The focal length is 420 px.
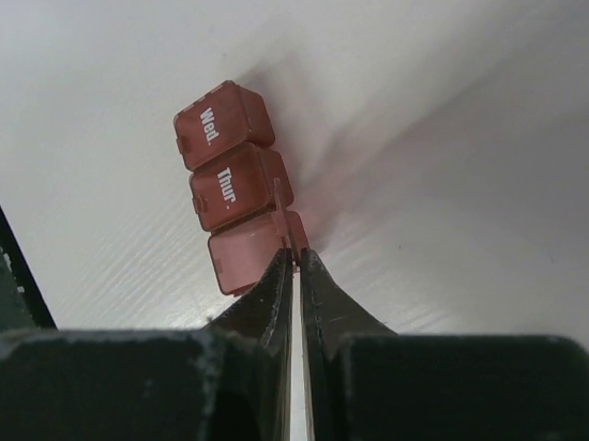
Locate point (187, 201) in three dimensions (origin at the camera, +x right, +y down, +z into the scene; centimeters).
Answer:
(-5.6, -1.0, 22.2)

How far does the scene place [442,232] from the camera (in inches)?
6.21

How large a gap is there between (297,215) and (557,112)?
0.10 m

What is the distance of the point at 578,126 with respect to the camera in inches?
5.17

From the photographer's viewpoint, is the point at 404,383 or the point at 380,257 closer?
the point at 404,383

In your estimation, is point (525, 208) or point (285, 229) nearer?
point (525, 208)

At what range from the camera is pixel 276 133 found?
18.9cm

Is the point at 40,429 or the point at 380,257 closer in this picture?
the point at 40,429

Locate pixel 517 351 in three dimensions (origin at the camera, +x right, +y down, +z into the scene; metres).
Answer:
(0.018, 0.011, 0.033)

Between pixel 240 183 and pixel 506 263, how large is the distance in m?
0.10

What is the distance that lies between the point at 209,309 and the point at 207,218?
0.212 feet

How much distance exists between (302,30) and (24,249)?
0.880ft

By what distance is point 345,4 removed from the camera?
0.541 feet

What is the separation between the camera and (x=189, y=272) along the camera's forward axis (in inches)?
8.98

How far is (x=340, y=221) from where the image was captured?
179 millimetres

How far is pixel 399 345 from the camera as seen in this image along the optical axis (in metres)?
0.03

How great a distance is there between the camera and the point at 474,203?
0.15 m

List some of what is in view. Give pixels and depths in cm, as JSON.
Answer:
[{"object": "pill box", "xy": [233, 181], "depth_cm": 17.4}]
